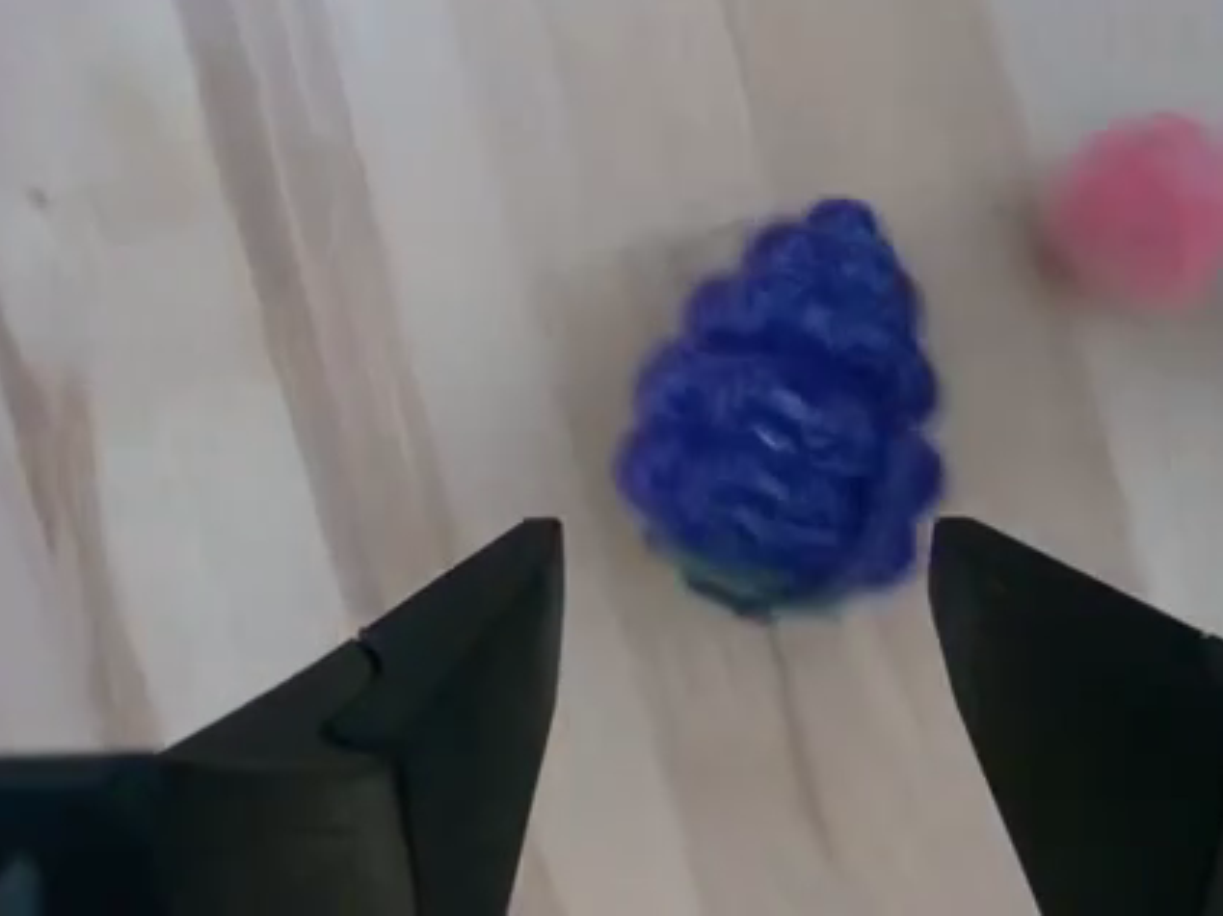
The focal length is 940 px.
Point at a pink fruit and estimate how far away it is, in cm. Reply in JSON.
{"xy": [1149, 203], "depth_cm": 14.4}
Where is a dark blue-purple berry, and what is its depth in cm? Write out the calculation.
Position in the image: (784, 437)
Endpoints: (738, 255), (815, 605)
Span in pixels = √((815 - 738)² + (605 - 255)²) = 358 px
Actual span ≈ 5.2 cm
Distance from the camera = focal length × actual span / span in pixels = 940 × 5.2 / 358 = 13.7 cm
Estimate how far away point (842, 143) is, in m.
0.165
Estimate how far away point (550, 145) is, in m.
0.164
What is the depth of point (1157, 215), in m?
0.143
